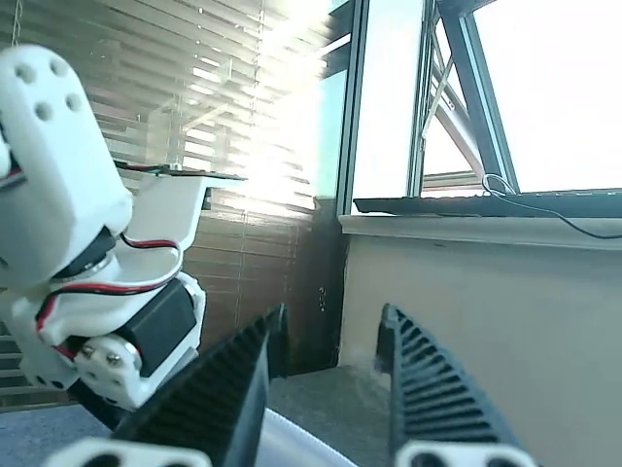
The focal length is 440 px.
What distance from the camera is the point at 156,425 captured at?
81 mm

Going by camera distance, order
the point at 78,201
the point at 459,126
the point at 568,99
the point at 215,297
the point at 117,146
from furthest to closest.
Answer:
the point at 459,126 → the point at 568,99 → the point at 215,297 → the point at 117,146 → the point at 78,201

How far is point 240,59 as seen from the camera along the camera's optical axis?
0.697 metres

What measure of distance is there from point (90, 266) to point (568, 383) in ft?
1.545

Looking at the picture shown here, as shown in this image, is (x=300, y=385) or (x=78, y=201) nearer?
(x=78, y=201)

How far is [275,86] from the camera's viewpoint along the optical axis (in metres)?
0.735

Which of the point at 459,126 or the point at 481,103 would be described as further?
the point at 459,126

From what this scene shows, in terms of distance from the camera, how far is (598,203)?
0.403 m

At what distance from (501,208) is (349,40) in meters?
0.484

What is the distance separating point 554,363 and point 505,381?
0.066 meters

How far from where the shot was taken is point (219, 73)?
0.677 metres

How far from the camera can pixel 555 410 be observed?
1.524 feet

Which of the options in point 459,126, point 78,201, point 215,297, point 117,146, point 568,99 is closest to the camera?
point 78,201

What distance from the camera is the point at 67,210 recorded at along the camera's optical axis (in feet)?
0.466

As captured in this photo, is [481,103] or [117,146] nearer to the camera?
[117,146]

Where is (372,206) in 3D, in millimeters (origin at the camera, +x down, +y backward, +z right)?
(-41, -657, 75)

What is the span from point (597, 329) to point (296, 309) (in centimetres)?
46.1

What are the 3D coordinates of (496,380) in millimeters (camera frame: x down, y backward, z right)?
(175, -524, 207)

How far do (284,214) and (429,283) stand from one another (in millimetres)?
277

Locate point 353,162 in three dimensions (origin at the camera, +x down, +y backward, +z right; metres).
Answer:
(-0.130, -0.796, 0.056)

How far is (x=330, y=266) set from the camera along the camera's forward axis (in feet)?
2.593

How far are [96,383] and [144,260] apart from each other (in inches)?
1.99

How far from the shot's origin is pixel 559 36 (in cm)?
76.4
